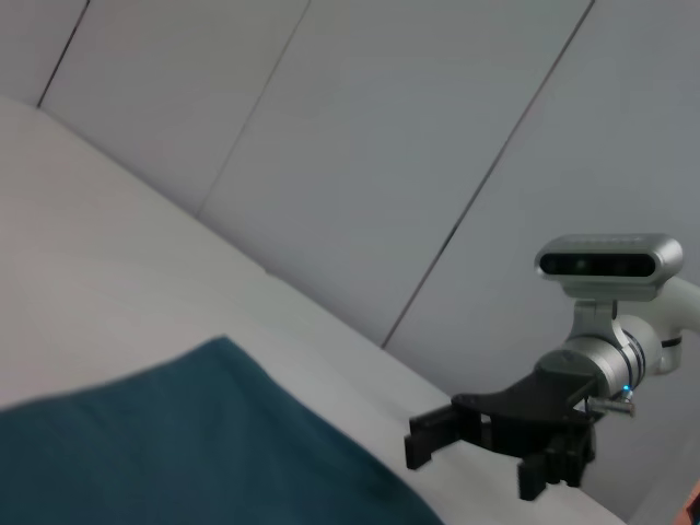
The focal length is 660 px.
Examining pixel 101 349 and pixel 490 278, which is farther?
pixel 490 278

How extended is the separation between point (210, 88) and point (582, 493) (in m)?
0.794

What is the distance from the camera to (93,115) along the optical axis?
1.147 metres

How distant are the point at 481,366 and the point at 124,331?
53.9cm

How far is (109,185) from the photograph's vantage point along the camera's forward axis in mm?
956

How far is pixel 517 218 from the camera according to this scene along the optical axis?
904 mm

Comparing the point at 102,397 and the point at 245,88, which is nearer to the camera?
the point at 102,397

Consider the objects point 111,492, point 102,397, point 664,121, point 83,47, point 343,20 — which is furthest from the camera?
point 83,47

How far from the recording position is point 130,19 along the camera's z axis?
1.121 meters

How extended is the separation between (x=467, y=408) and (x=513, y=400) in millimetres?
31

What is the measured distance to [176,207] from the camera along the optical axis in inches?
41.96

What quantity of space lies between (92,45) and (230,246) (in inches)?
17.86

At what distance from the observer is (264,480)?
1.339ft

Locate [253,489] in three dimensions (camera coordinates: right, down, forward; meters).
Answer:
(-0.053, 0.132, 0.397)

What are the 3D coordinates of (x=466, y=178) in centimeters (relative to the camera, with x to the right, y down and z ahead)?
(17.2, -12.2, 92.7)

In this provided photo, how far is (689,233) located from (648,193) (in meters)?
0.070

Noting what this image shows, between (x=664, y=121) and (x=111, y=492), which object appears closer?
(x=111, y=492)

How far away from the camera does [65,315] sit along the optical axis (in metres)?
0.503

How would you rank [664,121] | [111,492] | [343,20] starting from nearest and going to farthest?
[111,492]
[664,121]
[343,20]

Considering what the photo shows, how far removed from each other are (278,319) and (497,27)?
50.0 centimetres

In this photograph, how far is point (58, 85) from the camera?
1.173 m

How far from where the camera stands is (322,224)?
3.288 feet

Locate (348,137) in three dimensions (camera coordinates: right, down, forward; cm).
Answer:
(0.8, -19.2, 98.8)
